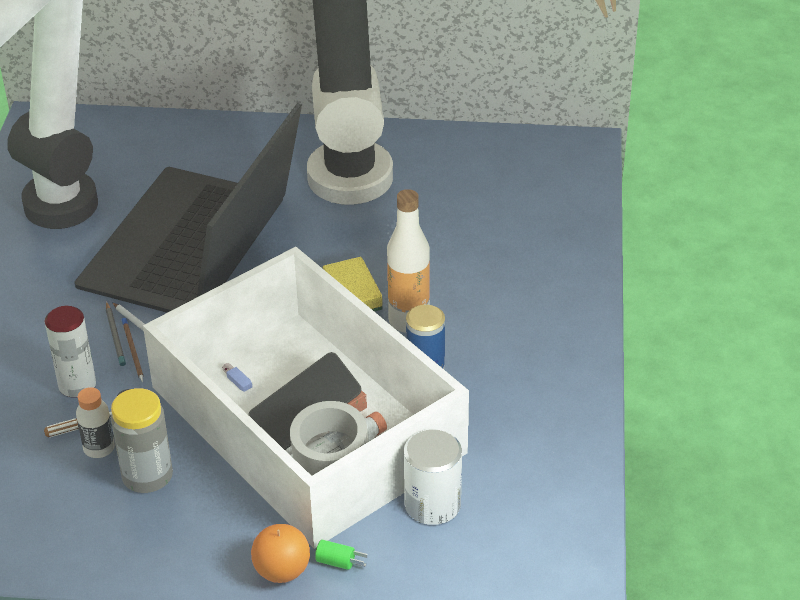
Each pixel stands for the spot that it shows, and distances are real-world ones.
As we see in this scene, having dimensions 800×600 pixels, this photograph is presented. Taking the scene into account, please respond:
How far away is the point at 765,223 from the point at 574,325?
4.832 feet

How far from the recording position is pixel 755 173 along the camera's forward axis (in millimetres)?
3923

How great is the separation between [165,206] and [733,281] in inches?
58.56

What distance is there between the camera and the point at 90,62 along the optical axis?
281.5cm

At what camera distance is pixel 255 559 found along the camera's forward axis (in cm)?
207.2

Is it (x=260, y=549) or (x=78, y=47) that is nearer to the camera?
(x=260, y=549)

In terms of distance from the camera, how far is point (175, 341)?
7.618 ft

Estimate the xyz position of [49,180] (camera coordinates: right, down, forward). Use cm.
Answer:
(-54.3, -18.5, 258.7)

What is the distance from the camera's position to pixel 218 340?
2380 millimetres

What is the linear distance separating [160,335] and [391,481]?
0.377m

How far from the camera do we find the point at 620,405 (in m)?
2.324

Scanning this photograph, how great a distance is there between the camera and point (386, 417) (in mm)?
2308

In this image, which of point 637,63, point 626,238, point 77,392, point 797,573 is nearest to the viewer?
point 77,392

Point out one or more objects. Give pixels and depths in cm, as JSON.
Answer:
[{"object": "jar", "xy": [141, 440], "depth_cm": 214.0}]

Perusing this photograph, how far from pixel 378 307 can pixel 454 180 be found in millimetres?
333

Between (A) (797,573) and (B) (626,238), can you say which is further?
(B) (626,238)

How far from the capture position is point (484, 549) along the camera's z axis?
2137 mm

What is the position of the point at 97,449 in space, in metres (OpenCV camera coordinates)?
(-0.408, 0.202, 2.251)
